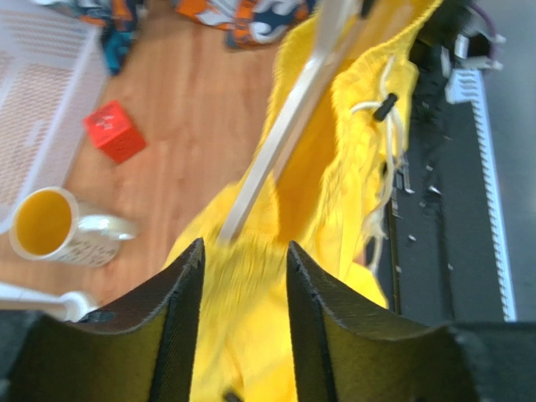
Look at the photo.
need width of the mug
A) 3.9 cm
B) 7.7 cm
B) 7.7 cm
Is the fabric @ <255, 21> nearer to the camera than the mug, or the other way round?
A) the mug
B) the fabric
A) the mug
Check the length of the mug.
A) 13.6 cm
B) 6.8 cm
A) 13.6 cm
